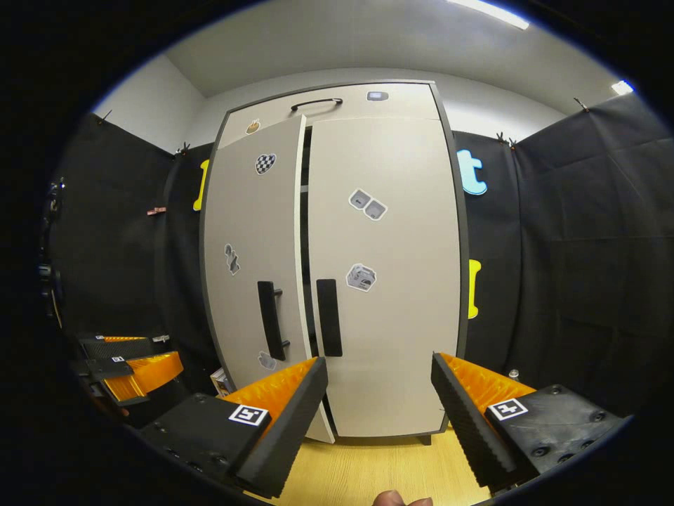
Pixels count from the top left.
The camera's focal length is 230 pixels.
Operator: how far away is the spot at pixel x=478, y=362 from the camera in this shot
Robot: Roughly 89.3 cm from the viewpoint.
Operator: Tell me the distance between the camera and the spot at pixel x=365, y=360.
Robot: About 34.9 cm.
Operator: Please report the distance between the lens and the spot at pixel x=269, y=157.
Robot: The camera is 35.0 cm from the spot at pixel x=269, y=157.
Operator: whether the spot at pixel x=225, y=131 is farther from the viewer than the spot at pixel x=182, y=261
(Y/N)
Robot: N
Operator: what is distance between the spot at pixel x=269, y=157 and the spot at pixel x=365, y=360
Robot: My estimate is 43.2 cm.
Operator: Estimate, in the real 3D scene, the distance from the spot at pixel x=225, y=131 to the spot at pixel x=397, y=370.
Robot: Somewhere around 69.3 cm.
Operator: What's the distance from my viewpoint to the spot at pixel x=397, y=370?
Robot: Roughly 33.9 cm from the viewpoint.
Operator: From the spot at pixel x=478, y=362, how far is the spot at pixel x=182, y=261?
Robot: About 168.5 cm, straight-line.
